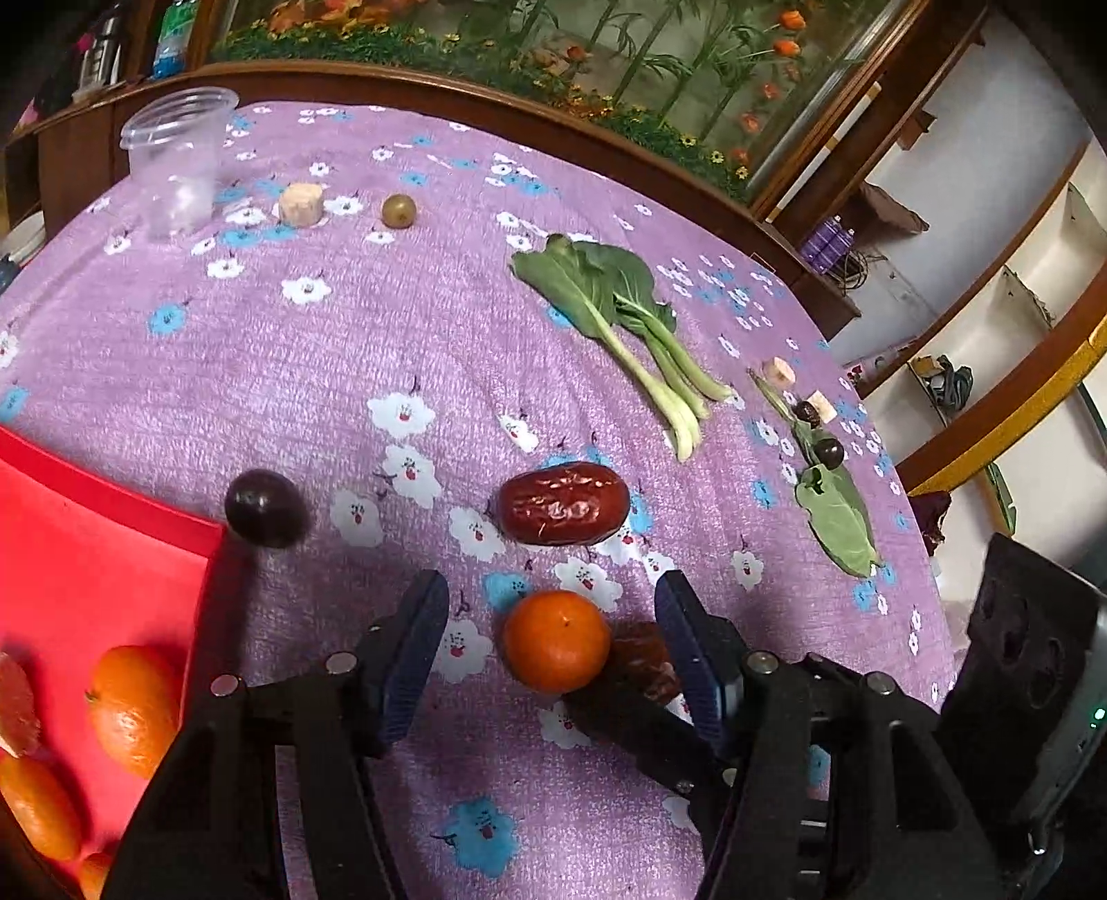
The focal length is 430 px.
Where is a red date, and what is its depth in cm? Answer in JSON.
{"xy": [574, 501], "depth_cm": 14.7}
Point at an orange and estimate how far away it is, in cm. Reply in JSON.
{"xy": [555, 635], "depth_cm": 11.8}
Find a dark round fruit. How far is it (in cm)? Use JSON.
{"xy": [263, 504], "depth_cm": 10.3}
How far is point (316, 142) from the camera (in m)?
0.257
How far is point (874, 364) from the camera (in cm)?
112.0
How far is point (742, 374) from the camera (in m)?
0.321
